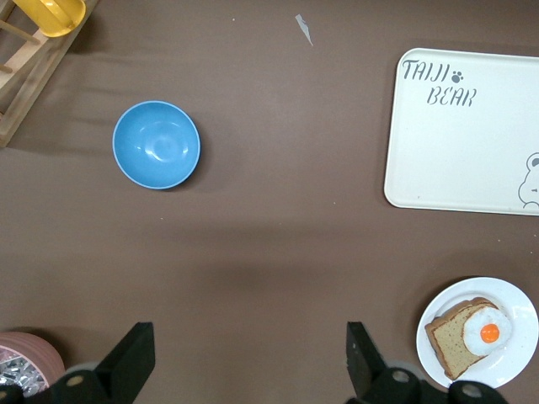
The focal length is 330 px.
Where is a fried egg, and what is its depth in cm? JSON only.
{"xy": [487, 330], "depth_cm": 57.4}
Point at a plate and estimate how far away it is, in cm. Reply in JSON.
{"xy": [504, 364], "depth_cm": 60.3}
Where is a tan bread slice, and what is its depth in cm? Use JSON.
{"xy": [444, 332], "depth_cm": 57.5}
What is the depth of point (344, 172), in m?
0.568
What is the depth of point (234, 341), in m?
0.605
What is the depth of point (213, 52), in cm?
53.7
